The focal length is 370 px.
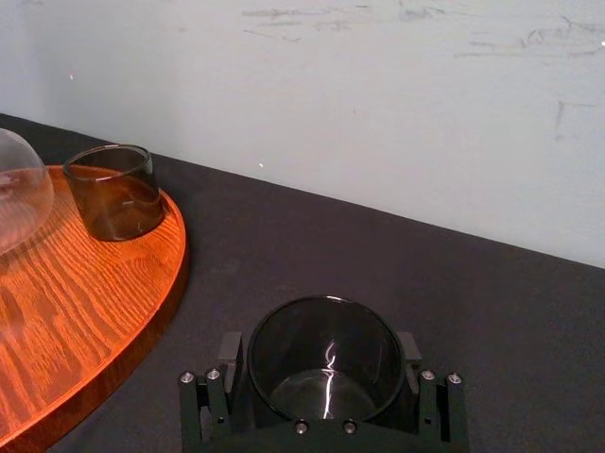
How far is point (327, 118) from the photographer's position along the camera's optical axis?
344 millimetres

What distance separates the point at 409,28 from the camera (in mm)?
276

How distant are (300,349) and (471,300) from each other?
0.453 ft

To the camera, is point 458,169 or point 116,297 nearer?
point 116,297

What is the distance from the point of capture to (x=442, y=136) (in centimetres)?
30.5

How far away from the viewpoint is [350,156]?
352mm

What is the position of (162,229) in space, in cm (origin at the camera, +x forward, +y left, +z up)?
(32.1, 12.3, 0.2)

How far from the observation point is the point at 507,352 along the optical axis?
223 millimetres

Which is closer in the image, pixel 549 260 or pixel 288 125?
pixel 549 260

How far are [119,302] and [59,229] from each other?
12.5 centimetres

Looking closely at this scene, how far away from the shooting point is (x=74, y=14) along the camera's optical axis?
0.426 meters

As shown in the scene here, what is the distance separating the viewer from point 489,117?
28.2 centimetres

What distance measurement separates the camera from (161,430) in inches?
7.24

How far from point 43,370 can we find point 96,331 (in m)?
0.033

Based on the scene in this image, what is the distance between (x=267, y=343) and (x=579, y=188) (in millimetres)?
260

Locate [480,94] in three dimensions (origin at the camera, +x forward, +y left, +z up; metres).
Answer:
(0.277, -0.132, 0.103)

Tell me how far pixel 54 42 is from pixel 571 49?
55.3 centimetres

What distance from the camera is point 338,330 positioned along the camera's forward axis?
18.7 cm

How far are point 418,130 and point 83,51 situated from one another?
0.412 meters

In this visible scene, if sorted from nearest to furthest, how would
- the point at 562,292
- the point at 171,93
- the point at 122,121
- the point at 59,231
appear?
the point at 562,292 → the point at 59,231 → the point at 171,93 → the point at 122,121

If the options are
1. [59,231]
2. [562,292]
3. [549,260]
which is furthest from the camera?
[59,231]

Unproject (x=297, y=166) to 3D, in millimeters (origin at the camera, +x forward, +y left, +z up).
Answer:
(387, 8, 68)
